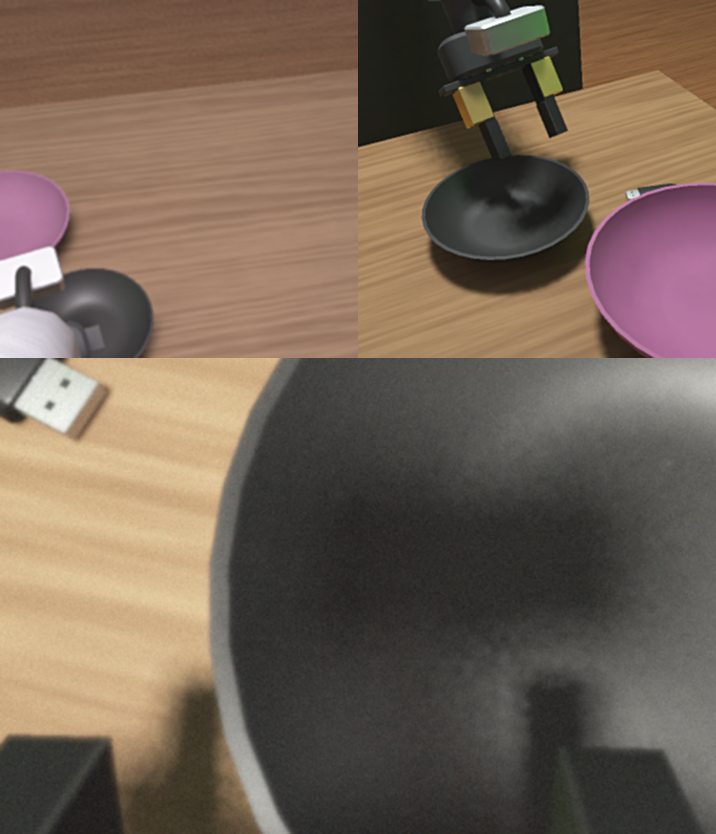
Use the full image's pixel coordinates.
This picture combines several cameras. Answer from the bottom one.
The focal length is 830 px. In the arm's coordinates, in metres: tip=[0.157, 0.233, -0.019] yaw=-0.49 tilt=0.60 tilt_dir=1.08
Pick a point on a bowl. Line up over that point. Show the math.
Bowl: pixel (613, 562)
Where the gripper would land if lowered straight down: (356, 803)
Gap right in the image ≈ 0.045 m
Gap up in the image ≈ 0.042 m
Image right, in the arm's axes = (cos(yaw), sin(yaw)) = (cos(-0.49), sin(-0.49)) = (0.882, -0.471)
Image up, in the arm's axes = (-sin(yaw), cos(yaw)) = (0.471, 0.882)
Move = gap right × image right + gap up × image up = 0.045 × (0.882, -0.471) + 0.042 × (0.471, 0.882) = (0.059, 0.016) m
Goal = tip + move = (0.157, 0.233) + (0.059, 0.016) = (0.216, 0.249) m
Distance to move = √(0.059² + 0.016²) = 0.061 m
Lined up to begin with (within 0.02 m)? 0.061 ≥ 0.02, so no
